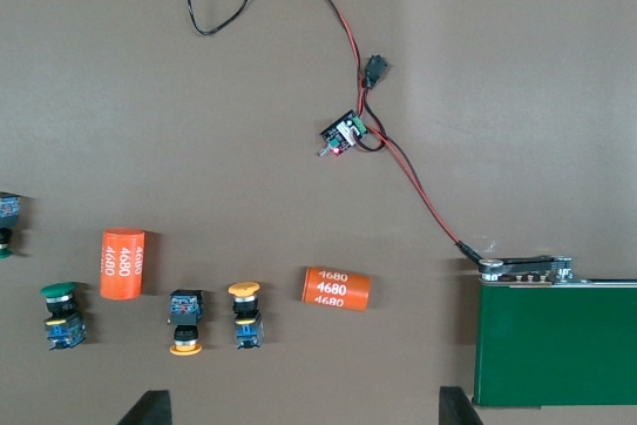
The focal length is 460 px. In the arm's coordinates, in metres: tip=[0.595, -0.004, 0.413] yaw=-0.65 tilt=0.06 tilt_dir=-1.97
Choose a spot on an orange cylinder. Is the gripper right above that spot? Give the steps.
Orange cylinder: pixel (123, 244)
Going straight down, the gripper lands at: (323, 227)
Gap right in the image ~ -0.238 m
Gap up in the image ~ -0.009 m
Image right, in the arm's axes = (cos(yaw), sin(yaw)) = (cos(-0.65), sin(-0.65)) = (0.796, -0.605)
Image up, in the arm's axes = (-sin(yaw), cos(yaw)) = (0.605, 0.796)
Move = gap right * image right + gap up * image up = -0.238 * (0.796, -0.605) + (-0.009) * (0.605, 0.796) = (-0.195, 0.137) m
Target = tip + move = (0.595, -0.004) + (-0.195, 0.137) = (0.400, 0.133) m
Length of the move = sqrt((-0.195)**2 + 0.137**2) = 0.238 m
Lined up (within 0.02 m)? 0.238 >= 0.02, so no
